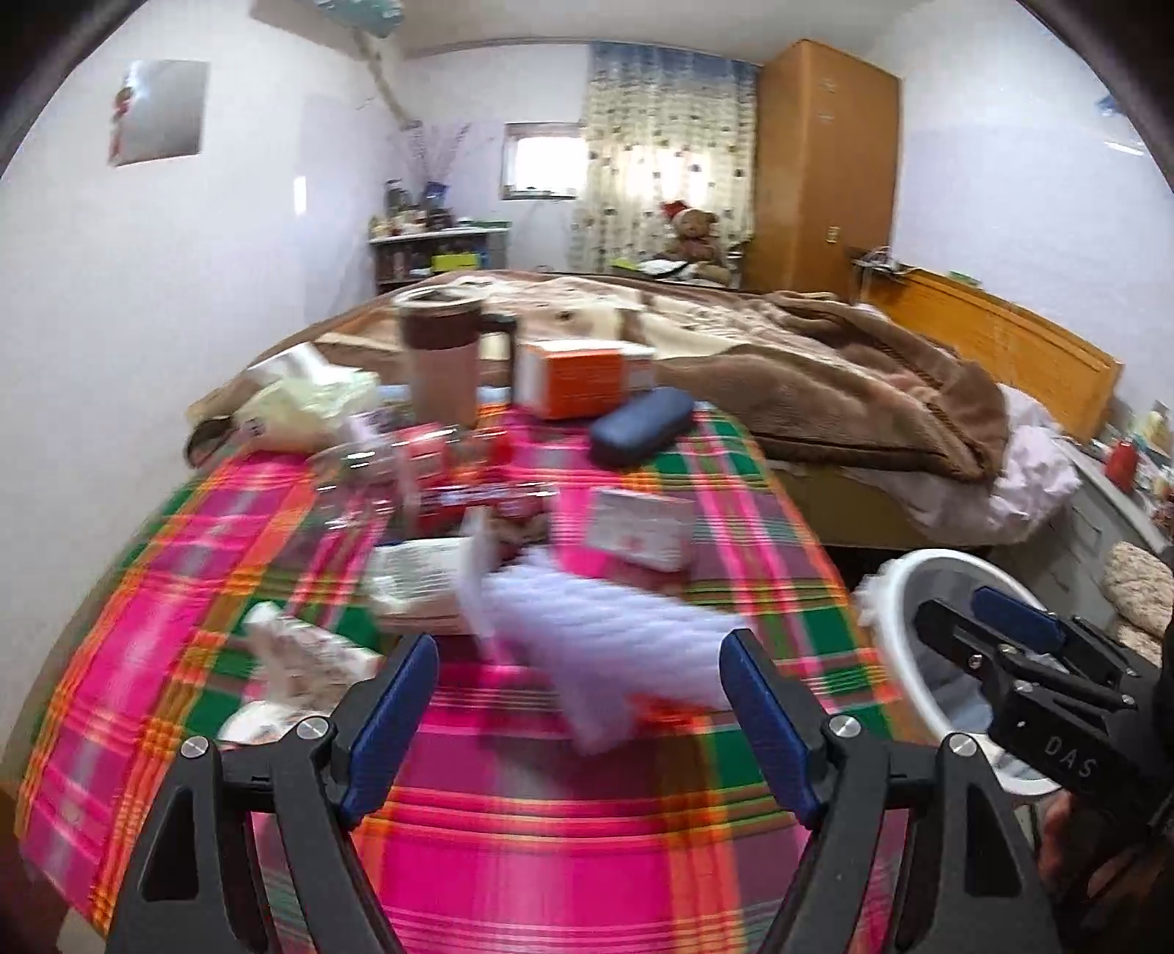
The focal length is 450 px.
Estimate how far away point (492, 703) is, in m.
0.203
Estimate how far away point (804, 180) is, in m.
1.427
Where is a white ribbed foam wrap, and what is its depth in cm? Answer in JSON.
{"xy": [608, 631], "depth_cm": 16.9}
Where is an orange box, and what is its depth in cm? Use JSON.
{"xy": [579, 379], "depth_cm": 42.0}
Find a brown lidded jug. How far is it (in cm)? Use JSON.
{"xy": [441, 360], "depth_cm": 36.7}
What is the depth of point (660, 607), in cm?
17.5
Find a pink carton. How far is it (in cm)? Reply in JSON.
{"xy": [638, 528], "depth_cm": 22.7}
